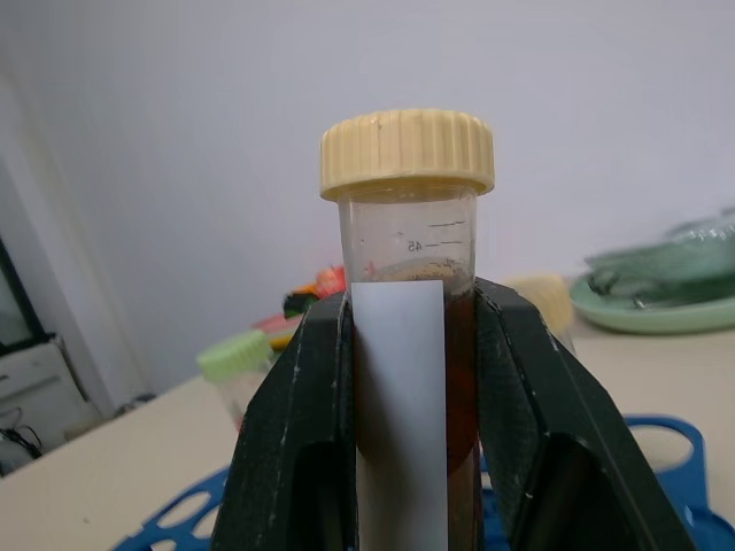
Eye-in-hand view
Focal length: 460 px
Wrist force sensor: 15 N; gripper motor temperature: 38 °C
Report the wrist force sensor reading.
The wrist force sensor reads 15 N.
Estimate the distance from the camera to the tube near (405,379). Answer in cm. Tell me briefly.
It's roughly 7.5 cm from the lens.
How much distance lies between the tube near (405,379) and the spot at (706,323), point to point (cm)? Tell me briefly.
That's roughly 33.2 cm.
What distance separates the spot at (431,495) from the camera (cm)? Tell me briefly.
The camera is 7.7 cm from the spot at (431,495).
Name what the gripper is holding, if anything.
A clear tube with a cream cap.
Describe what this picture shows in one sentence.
A dark gripper holds a capped clear tube with a blank white label above a pale table, with a blue rack, other capped tubes and a green plate in the background.
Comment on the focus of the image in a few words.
Sharp foreground, blurry background.
